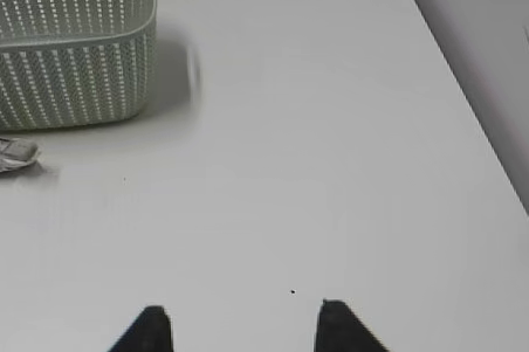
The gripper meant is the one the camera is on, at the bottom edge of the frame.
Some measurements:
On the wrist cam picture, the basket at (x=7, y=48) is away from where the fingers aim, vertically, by 2.1 centimetres up.
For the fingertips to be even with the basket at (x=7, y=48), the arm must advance 32.1 centimetres.
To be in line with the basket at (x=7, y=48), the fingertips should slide 16.0 centimetres left.
